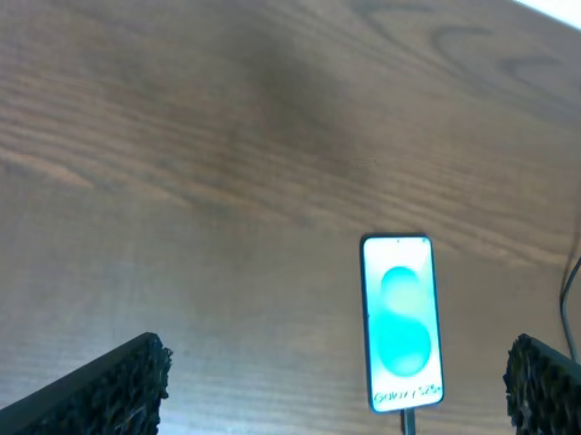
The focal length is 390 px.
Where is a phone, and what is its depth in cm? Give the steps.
Position in the image: (403, 357)
Edge pixels: (395, 235), (407, 407)
Size in the image = sqrt((407 - 395)^2 + (407 - 235)^2) = 172 px
Physical size ≈ 15.8 cm
Distance = focal length * physical size / size in the image = 390 * 15.8 / 172 = 35.8 cm
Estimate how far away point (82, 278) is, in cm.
29.2
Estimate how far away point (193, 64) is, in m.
0.350
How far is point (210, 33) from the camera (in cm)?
36.1
